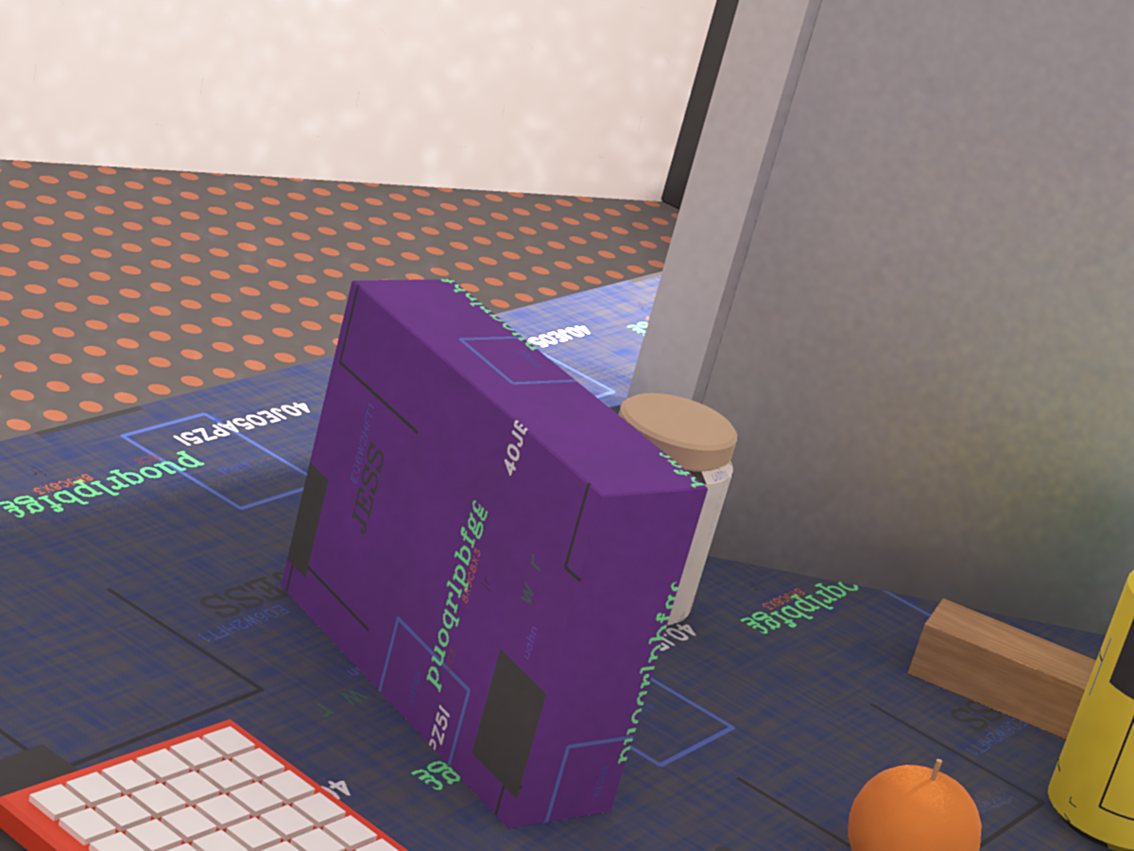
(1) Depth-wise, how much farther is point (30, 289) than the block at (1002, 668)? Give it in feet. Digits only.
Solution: 6.5
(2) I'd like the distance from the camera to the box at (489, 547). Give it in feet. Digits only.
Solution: 3.8
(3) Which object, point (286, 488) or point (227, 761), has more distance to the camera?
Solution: point (286, 488)
